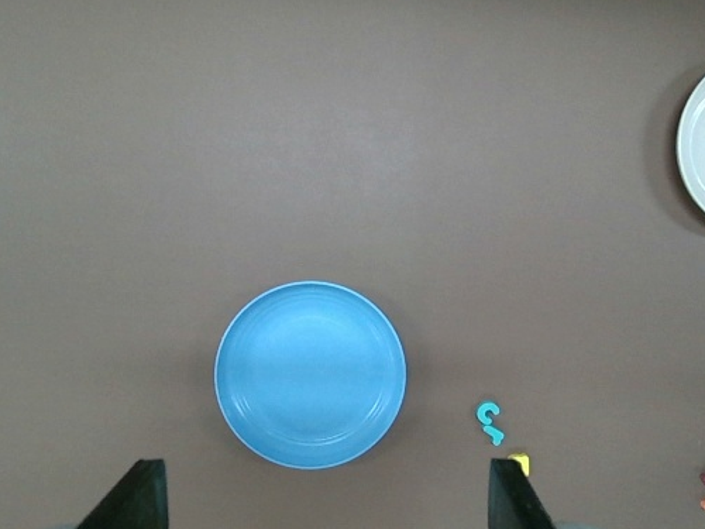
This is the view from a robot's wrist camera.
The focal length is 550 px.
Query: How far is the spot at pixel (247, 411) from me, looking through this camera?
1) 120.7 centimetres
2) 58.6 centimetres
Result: 2) 58.6 centimetres
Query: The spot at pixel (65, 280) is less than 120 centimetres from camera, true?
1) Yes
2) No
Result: 1) Yes
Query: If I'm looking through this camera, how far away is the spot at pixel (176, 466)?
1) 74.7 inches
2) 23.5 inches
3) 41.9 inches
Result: 2) 23.5 inches
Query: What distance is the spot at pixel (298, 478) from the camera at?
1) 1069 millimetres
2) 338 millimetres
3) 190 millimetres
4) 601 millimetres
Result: 4) 601 millimetres
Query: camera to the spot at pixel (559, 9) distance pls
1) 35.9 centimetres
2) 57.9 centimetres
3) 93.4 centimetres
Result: 2) 57.9 centimetres
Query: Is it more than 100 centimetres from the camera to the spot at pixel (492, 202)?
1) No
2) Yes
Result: 1) No
